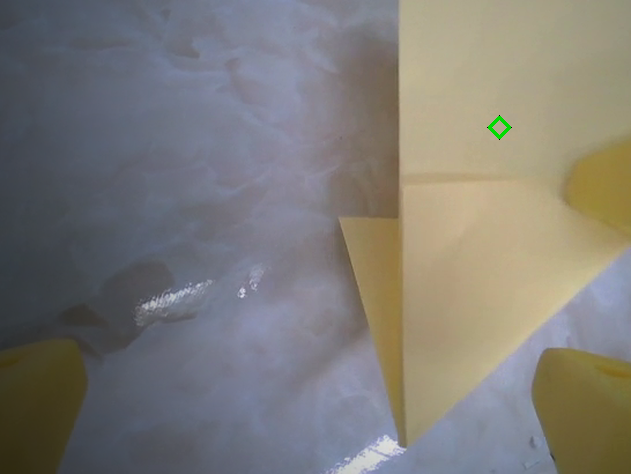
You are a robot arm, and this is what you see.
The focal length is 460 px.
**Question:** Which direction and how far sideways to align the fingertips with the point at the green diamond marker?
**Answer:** right: 0.059 meters

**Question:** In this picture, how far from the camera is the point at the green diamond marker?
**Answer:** about 0.141 meters

